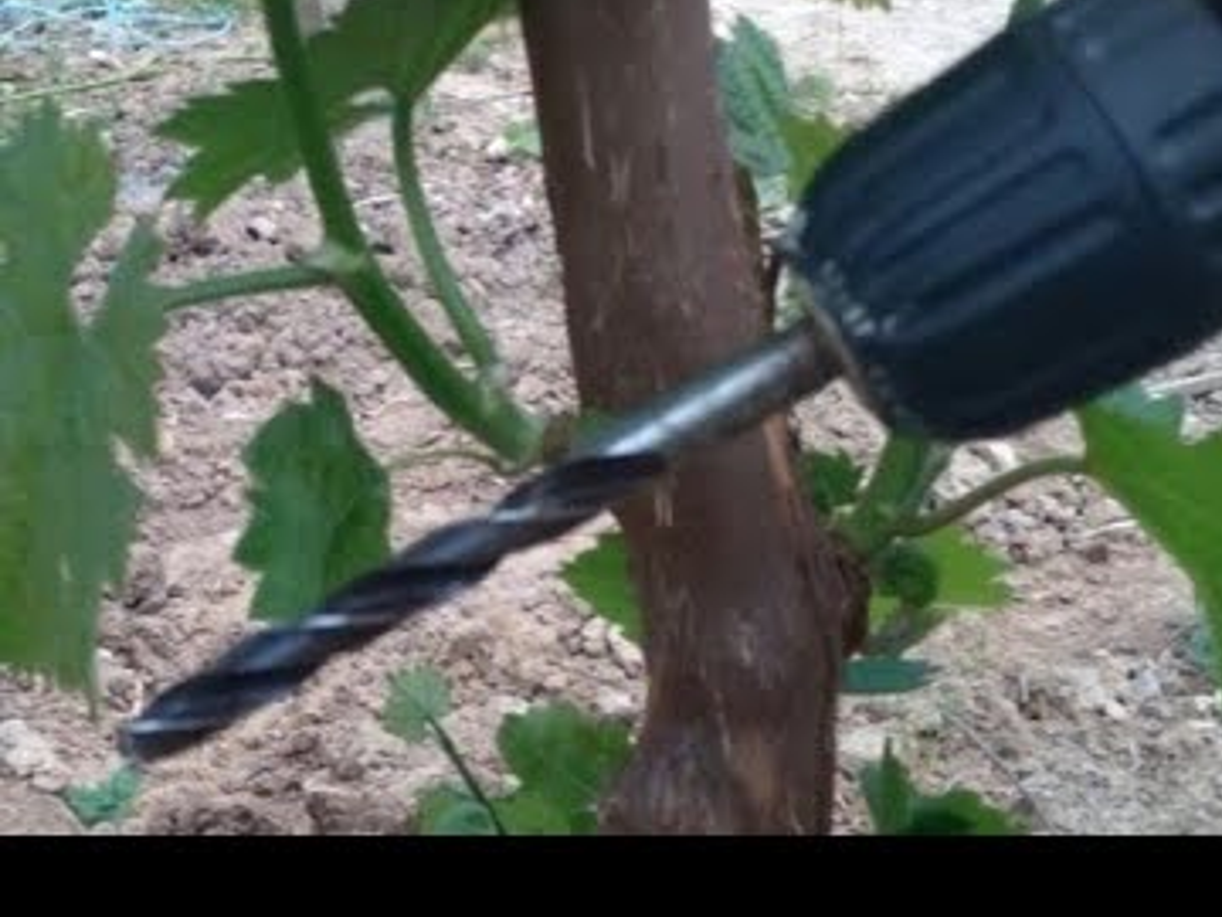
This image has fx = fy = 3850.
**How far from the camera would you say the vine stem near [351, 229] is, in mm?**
Depth: 558 mm.

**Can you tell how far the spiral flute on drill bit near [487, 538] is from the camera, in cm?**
It's roughly 47.6 cm from the lens.

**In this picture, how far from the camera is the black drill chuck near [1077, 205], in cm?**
It's roughly 45.7 cm from the lens.

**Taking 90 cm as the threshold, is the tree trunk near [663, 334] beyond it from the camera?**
Nope.

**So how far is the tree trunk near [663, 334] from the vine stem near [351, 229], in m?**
roughly 0.049 m

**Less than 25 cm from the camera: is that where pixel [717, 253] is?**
Nope.

